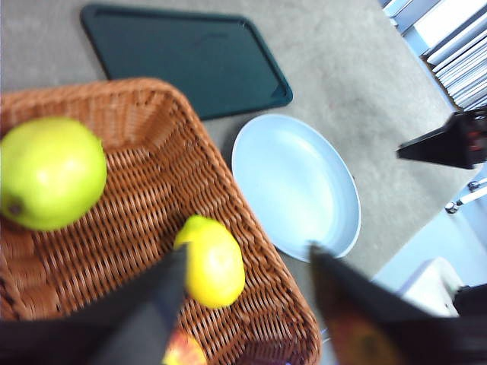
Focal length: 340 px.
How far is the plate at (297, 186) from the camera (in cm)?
43.0
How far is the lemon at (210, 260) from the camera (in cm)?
27.7
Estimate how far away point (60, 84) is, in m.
0.346
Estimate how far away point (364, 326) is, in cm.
8.6
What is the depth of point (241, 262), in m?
0.295
